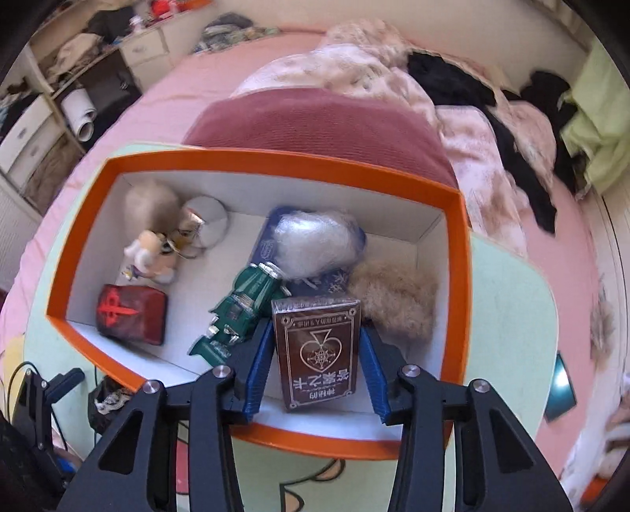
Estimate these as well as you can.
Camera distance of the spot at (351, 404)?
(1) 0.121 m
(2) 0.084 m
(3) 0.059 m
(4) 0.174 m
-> (1) 0.121 m
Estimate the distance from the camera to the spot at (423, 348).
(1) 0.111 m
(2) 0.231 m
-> (1) 0.111 m
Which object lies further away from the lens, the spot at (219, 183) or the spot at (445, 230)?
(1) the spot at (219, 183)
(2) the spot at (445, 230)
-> (1) the spot at (219, 183)
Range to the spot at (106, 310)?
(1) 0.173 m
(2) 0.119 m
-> (2) 0.119 m
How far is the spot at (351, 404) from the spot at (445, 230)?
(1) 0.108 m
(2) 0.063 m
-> (1) 0.108 m
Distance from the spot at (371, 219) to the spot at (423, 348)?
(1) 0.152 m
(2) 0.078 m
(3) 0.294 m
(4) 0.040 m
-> (2) 0.078 m
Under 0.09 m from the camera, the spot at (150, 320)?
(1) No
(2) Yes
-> (1) No
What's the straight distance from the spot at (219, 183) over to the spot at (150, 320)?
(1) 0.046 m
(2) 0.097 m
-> (2) 0.097 m
